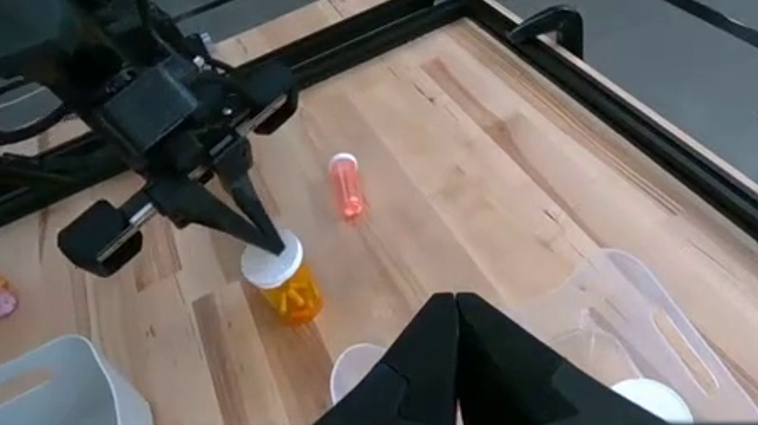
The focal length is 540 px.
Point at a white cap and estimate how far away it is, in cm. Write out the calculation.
Position in the image: (270, 270)
Endpoints: (245, 275), (302, 247)
Apparent size = √((302 - 245)² + (275 - 247)²) = 64 px
Physical size ≈ 4.5 cm
Depth = focal length × physical size / apparent size = 540 × 4.5 / 64 = 38.0 cm
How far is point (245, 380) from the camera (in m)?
0.41
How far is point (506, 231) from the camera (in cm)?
45.2
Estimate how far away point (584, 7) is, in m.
2.21
